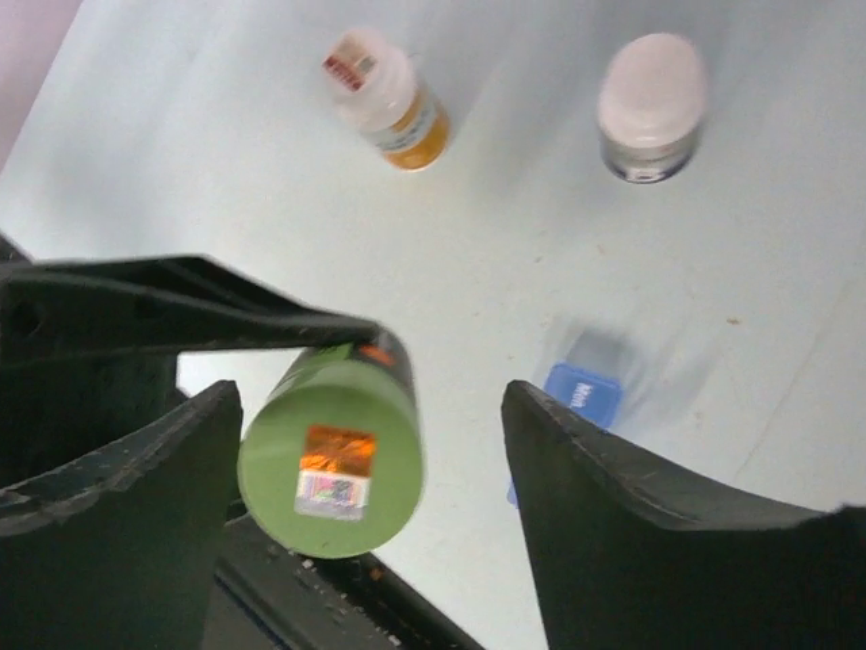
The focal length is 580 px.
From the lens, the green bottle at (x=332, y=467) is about 5.9 in away.
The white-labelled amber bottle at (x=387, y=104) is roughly 1.8 in across.
